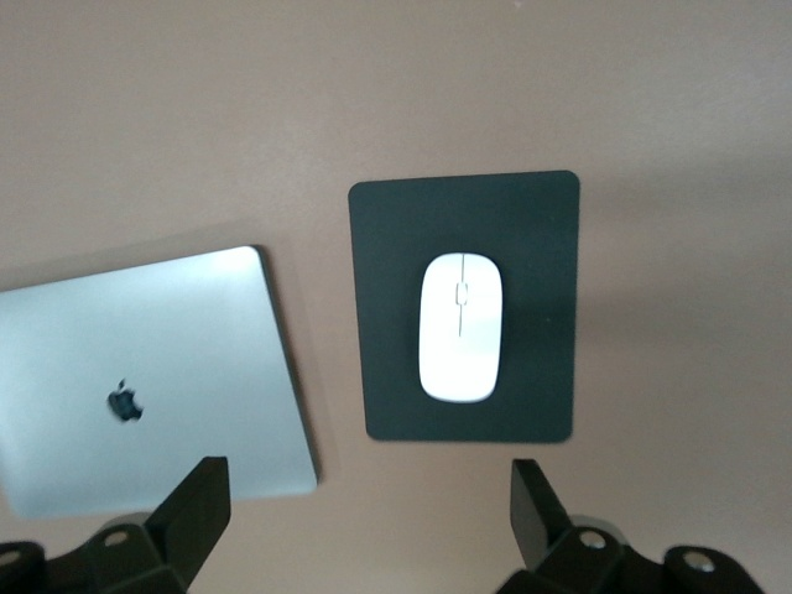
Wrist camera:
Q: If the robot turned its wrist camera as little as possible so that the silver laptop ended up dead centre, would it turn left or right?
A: left
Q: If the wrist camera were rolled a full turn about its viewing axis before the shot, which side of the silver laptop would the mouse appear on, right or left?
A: right
